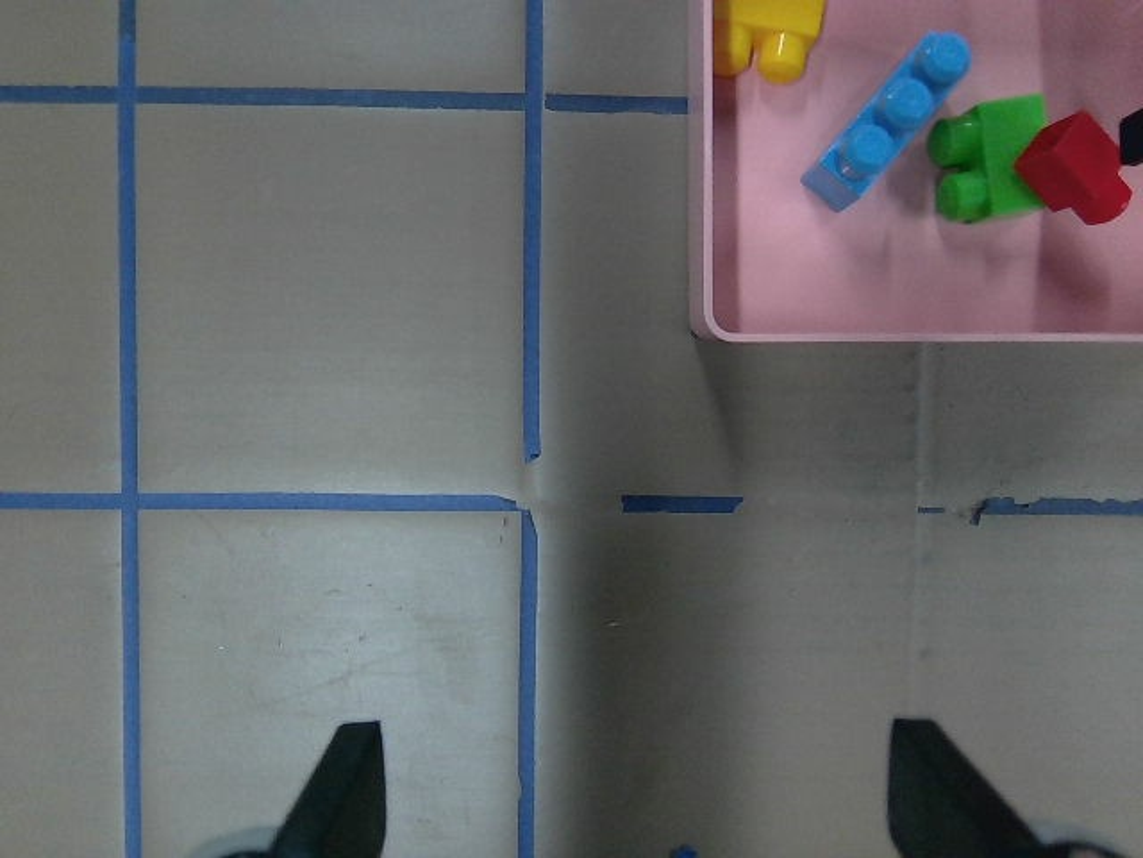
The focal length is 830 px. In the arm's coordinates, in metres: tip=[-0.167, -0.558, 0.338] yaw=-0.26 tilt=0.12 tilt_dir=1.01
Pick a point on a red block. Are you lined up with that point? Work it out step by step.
Red block: at (1068, 165)
Going straight down, the gripper lands at: (581, 529)
Gap right in the picture ≈ 0.258 m
Gap up in the picture ≈ 0.196 m
Picture right, in the arm's axes = (cos(yaw), sin(yaw)) = (cos(-0.26), sin(-0.26)) = (0.966, -0.257)
Picture up, in the arm's axes = (-sin(yaw), cos(yaw)) = (0.257, 0.966)
Move = gap right * picture right + gap up * picture up = 0.258 * (0.966, -0.257) + 0.196 * (0.257, 0.966) = (0.300, 0.123) m
Goal = tip + move = (-0.167, -0.558) + (0.300, 0.123) = (0.133, -0.435) m
Distance to move = sqrt(0.300^2 + 0.123^2) = 0.324 m
Lined up (within 0.02 m)? 0.324 >= 0.02, so no
